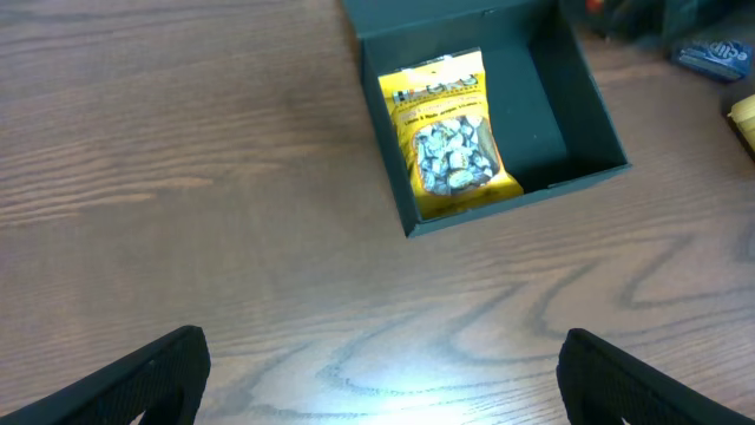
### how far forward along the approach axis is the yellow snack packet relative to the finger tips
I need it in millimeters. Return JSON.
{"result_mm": 344}

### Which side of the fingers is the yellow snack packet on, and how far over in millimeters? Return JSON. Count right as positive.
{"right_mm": 55}

